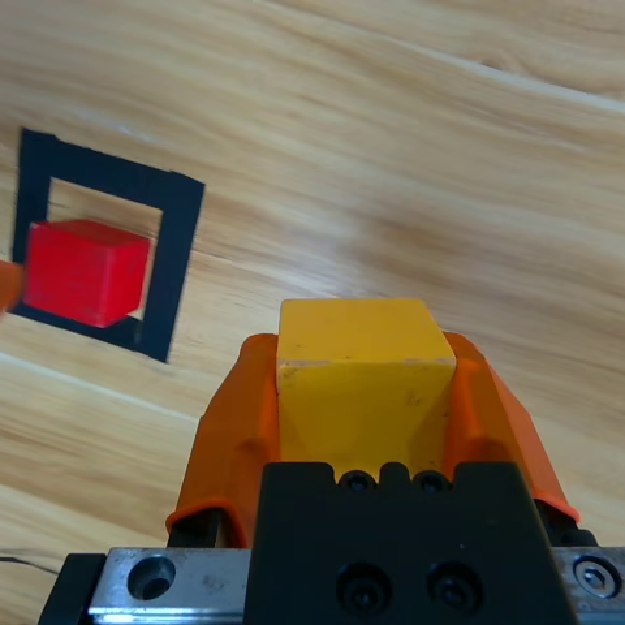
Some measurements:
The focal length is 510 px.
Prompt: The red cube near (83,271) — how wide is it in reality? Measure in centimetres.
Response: 5.6

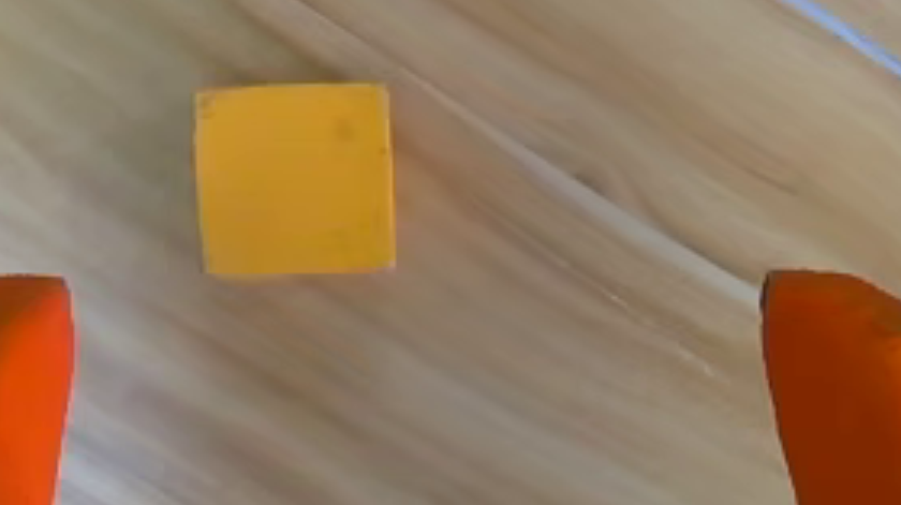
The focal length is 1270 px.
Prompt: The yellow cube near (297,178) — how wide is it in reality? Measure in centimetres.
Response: 4.0

